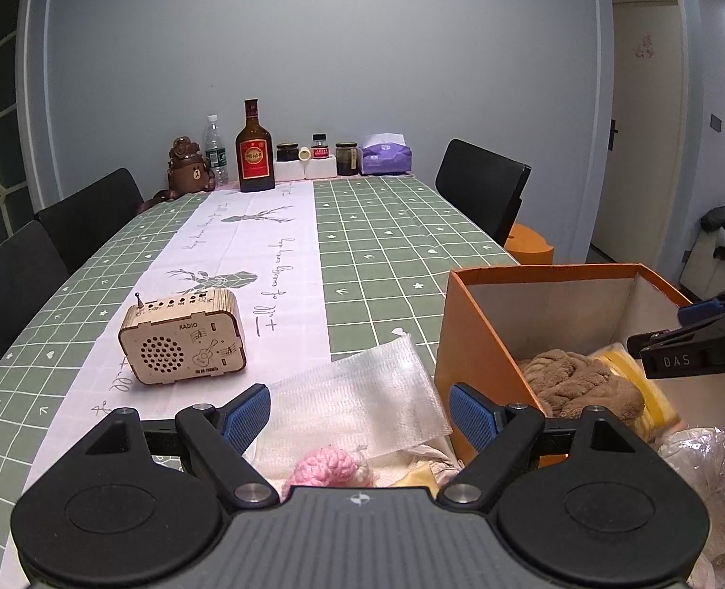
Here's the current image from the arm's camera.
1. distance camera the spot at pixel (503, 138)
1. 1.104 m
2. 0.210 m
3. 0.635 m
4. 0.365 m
1. 1.104 m
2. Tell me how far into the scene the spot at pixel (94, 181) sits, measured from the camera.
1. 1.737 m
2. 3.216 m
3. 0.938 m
3. 0.938 m
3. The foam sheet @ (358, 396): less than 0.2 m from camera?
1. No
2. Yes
1. No
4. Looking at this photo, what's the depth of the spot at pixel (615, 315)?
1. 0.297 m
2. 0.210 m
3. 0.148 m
1. 0.297 m
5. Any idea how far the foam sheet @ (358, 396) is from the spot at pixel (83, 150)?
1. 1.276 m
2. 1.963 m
1. 1.276 m
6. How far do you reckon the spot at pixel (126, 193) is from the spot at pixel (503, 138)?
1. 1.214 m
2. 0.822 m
1. 1.214 m
